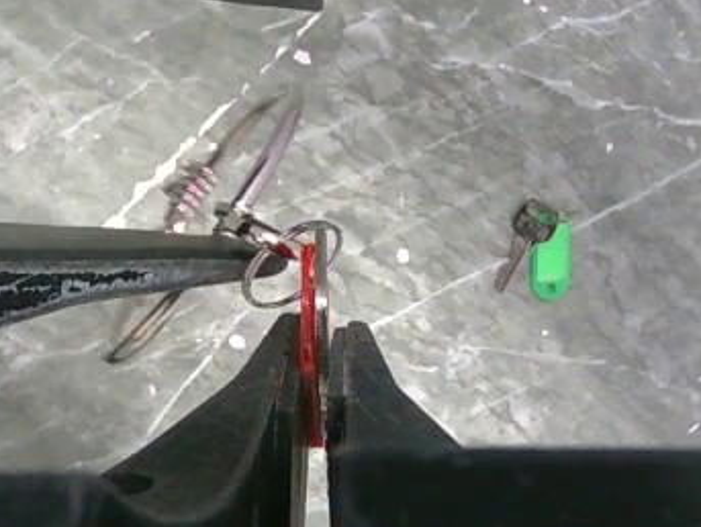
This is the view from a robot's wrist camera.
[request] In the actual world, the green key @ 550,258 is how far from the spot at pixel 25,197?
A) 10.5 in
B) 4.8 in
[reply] A
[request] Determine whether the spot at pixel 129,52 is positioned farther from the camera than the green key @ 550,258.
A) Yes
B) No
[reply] B
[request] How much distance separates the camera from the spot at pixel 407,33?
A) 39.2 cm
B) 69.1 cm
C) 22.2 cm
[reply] A
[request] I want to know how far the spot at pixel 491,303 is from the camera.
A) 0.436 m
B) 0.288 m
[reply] A
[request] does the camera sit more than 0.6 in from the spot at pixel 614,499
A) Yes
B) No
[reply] A
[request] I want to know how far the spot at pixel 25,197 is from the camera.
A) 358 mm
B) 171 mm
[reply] A
